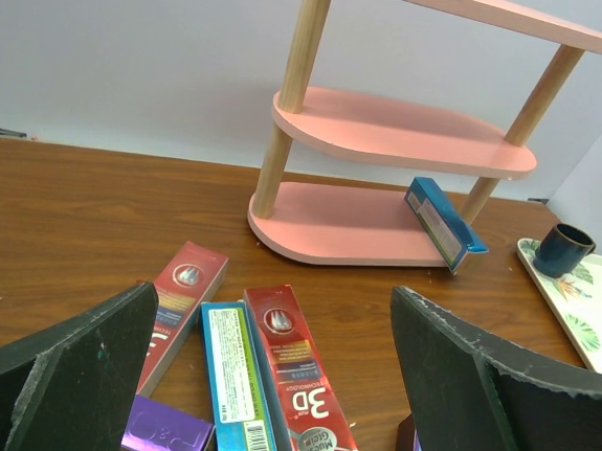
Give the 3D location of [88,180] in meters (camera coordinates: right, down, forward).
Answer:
(-0.315, -0.067, 0.596)

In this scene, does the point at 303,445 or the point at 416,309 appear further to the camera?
the point at 303,445

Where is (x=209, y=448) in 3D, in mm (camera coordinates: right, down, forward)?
(-78, 191, 344)

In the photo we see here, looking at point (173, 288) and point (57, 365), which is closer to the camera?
point (57, 365)

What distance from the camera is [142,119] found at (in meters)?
0.684

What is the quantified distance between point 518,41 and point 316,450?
0.740m

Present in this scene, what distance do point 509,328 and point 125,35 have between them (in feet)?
2.318

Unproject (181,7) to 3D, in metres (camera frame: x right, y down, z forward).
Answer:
(-0.174, -0.317, 0.588)

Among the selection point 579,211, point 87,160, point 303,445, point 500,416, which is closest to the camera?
point 500,416

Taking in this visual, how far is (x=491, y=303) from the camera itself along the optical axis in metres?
0.620

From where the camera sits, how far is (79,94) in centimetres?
63.7

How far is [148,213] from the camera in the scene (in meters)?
0.573

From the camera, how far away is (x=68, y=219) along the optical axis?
52.5 cm

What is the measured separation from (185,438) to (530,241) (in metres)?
0.698

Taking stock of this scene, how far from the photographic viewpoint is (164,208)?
593 millimetres

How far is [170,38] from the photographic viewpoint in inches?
24.04

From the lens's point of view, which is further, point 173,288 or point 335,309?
point 335,309

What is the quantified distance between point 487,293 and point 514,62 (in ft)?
1.412

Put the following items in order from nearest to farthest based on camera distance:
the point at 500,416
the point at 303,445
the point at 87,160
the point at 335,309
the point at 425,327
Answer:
the point at 500,416 → the point at 425,327 → the point at 303,445 → the point at 335,309 → the point at 87,160

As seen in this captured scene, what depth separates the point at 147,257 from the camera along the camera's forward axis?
1.674ft

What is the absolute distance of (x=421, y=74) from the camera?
0.727 m

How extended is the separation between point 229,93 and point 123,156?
20.5 centimetres

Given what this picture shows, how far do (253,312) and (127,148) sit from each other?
438 mm
